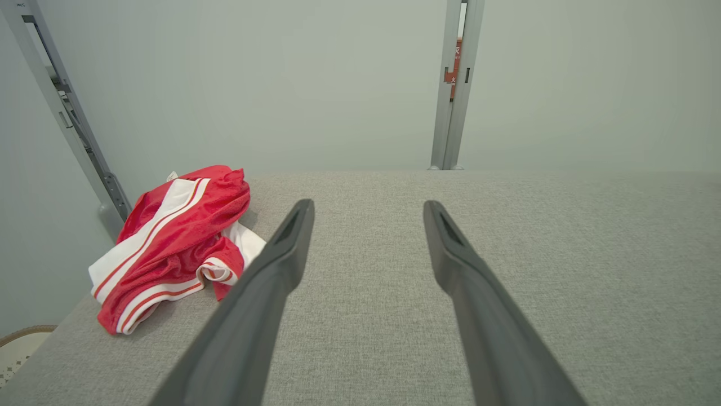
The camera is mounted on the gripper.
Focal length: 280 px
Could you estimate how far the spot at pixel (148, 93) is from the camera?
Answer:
I'd say 70.3 cm.
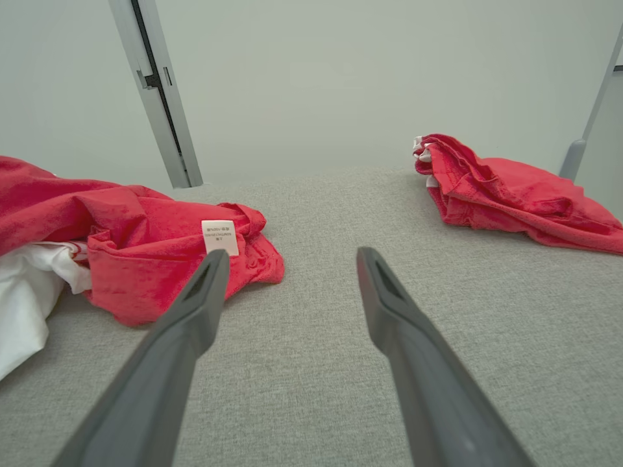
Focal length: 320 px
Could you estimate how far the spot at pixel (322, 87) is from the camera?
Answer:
I'd say 69.2 cm.
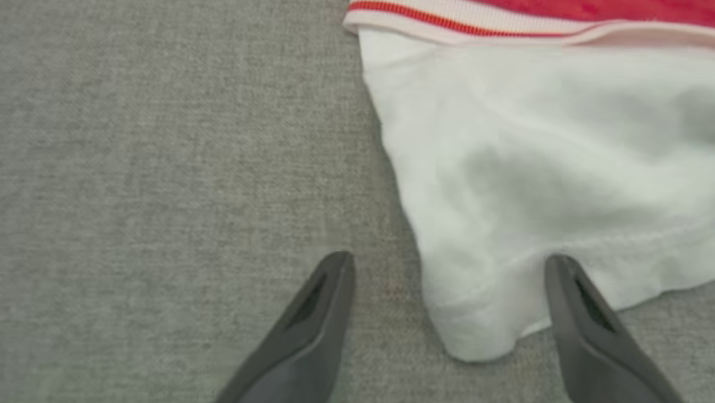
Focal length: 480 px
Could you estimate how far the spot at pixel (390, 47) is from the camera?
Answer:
I'd say 13.7 cm.
